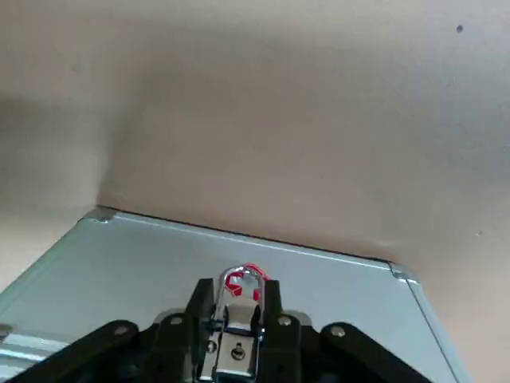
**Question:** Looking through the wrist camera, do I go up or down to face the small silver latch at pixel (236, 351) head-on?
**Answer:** down

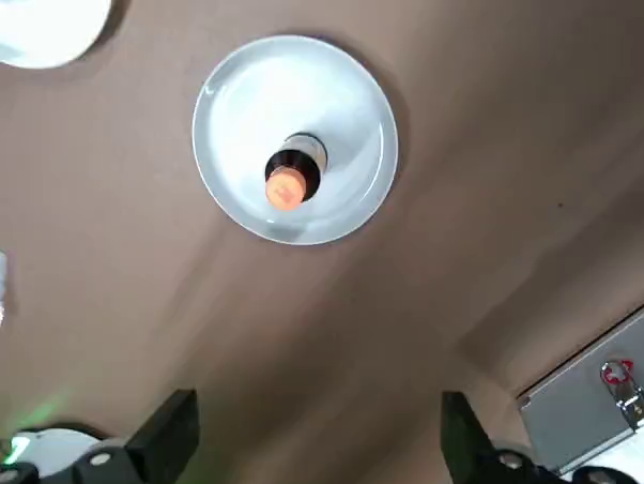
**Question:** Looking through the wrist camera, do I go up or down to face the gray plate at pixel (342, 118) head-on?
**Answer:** up

